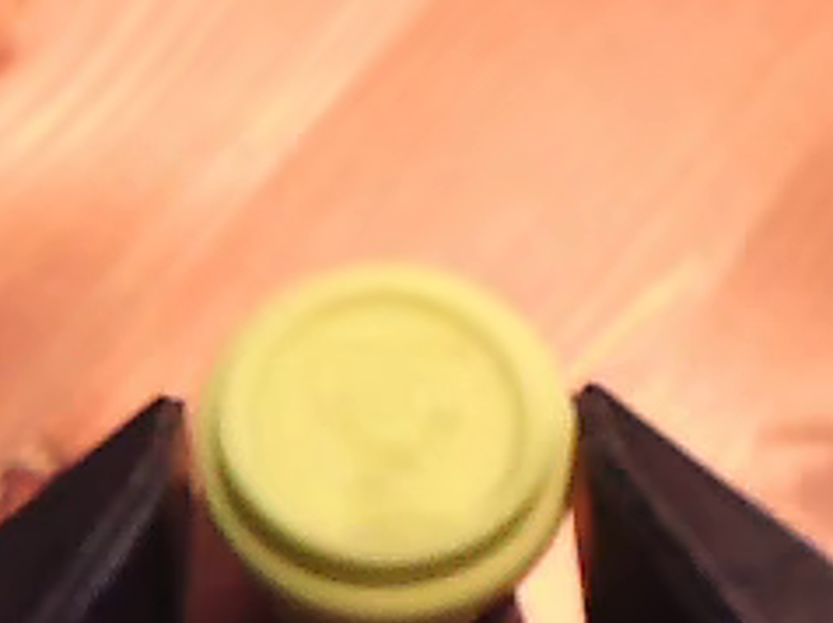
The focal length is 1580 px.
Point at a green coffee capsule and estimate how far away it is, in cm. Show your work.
Location: (386, 460)
Edge pixels: (248, 322), (513, 586)
Apparent span = sqrt((513 - 248)^2 + (586 - 322)^2) = 374 px
Real span: about 3.1 cm
Distance = focal length * real span / apparent span = 1580 * 3.1 / 374 = 13.1 cm
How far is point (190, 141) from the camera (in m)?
0.181
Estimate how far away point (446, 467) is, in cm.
12.5
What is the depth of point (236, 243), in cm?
17.2
